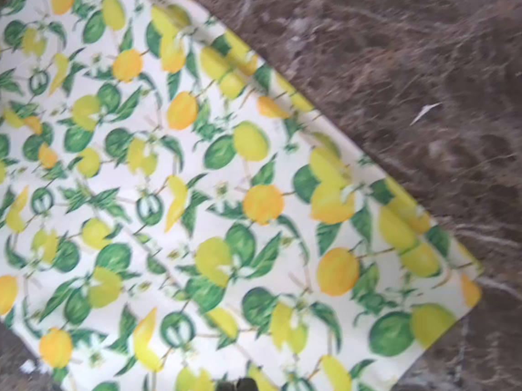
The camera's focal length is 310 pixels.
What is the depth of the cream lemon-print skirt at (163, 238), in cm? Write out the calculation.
Actual size ≈ 23.1 cm
Opposite edges: (46, 364), (299, 93)
Size in the image = √((299 - 46)² + (364 - 93)²) = 371 px
Distance from the camera = focal length × actual size / size in the image = 310 × 23.1 / 371 = 19.3 cm
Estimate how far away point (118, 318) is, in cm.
19.1
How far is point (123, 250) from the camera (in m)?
0.20
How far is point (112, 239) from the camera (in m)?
0.20
